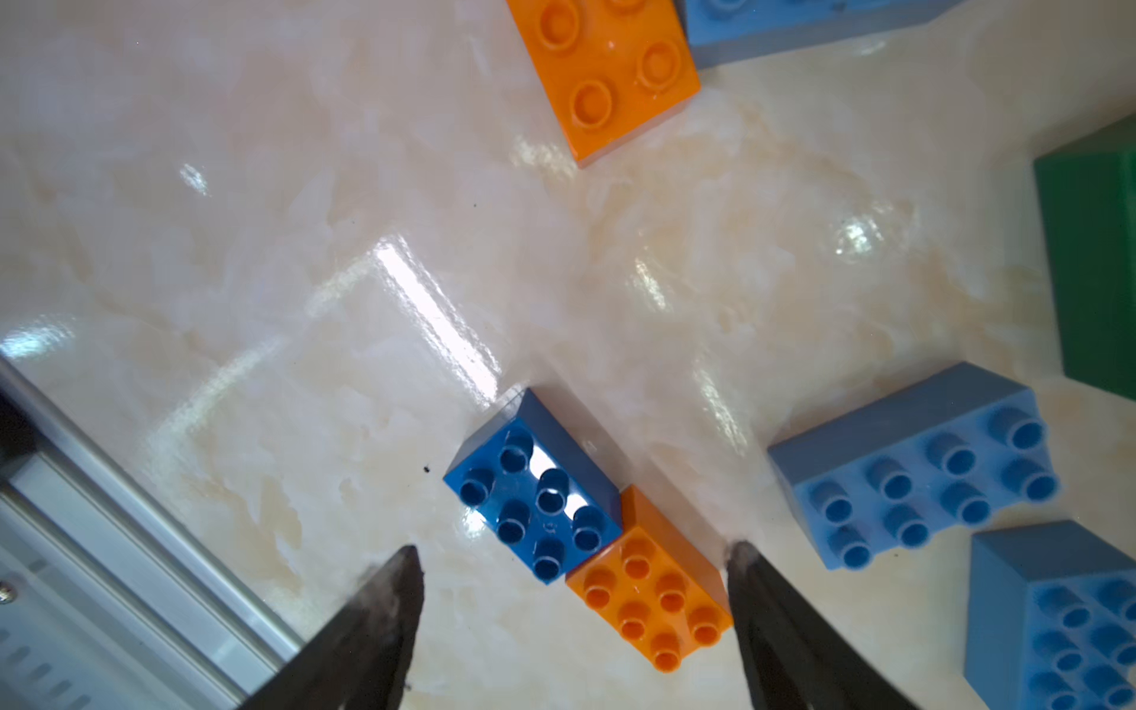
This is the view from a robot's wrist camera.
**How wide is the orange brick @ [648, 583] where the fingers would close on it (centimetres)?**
4.5

